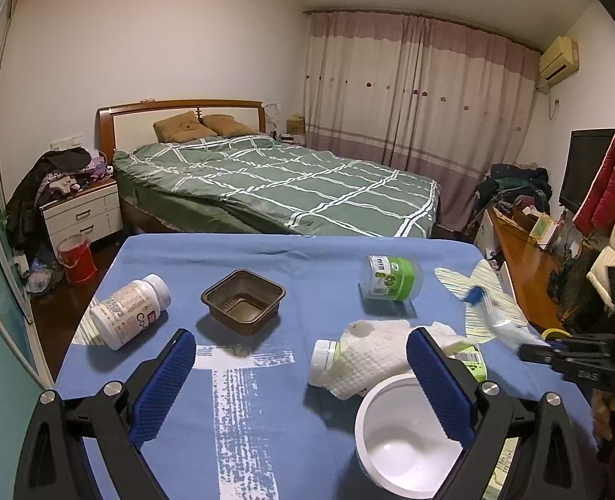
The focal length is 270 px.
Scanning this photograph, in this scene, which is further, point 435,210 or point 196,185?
point 435,210

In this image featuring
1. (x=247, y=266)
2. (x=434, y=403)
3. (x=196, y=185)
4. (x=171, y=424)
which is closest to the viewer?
(x=434, y=403)

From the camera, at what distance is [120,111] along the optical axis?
145.8 cm

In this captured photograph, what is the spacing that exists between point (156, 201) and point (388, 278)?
52.09 inches

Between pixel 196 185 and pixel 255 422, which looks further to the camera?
pixel 196 185

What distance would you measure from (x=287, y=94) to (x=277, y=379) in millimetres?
3580

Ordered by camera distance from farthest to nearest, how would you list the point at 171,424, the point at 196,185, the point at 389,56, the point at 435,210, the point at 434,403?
the point at 389,56 > the point at 435,210 > the point at 196,185 > the point at 171,424 > the point at 434,403

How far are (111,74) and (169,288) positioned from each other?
7.142 feet

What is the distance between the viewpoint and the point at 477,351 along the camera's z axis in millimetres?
183

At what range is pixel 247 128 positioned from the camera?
2.338 meters

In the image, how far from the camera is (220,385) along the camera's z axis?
192mm

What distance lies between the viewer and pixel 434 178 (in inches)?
104.35

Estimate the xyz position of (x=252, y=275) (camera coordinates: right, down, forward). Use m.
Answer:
(-0.060, 0.028, 0.288)

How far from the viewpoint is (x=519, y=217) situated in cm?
148.2

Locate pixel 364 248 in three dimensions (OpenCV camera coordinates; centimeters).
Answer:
(8.7, -0.3, 40.1)

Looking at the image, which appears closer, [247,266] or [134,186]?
[247,266]

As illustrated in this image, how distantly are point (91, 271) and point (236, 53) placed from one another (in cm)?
247.3

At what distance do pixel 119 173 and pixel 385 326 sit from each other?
1.913 m

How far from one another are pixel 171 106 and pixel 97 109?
0.687 m

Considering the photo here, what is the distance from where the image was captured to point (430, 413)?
0.502 feet

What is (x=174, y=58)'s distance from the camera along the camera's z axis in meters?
1.657

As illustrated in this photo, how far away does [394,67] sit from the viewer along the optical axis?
240.9 cm

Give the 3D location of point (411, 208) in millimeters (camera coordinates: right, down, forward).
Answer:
(515, -206, 1233)
